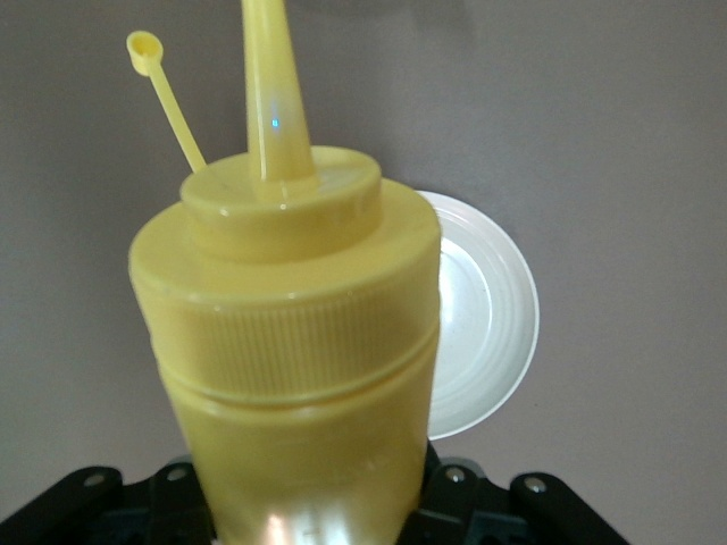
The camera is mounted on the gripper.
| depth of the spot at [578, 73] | 31.1 cm. |
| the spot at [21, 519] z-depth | 9.4 cm. |
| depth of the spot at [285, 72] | 28.9 cm. |
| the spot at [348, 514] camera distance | 8.1 cm. |
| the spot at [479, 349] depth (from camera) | 35.1 cm. |
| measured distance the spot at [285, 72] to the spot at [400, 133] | 9.2 cm. |
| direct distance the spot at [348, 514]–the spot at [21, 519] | 7.3 cm. |
